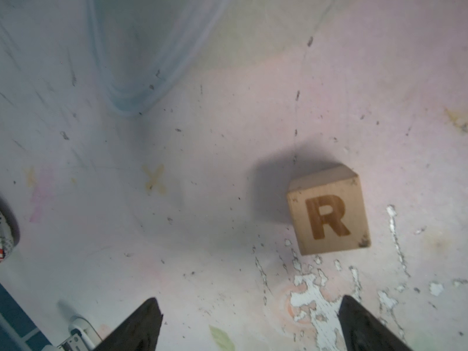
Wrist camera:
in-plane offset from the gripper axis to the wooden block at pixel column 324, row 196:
Right 31 millimetres, then up 48 millimetres.
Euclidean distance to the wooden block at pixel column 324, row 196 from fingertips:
58 millimetres.
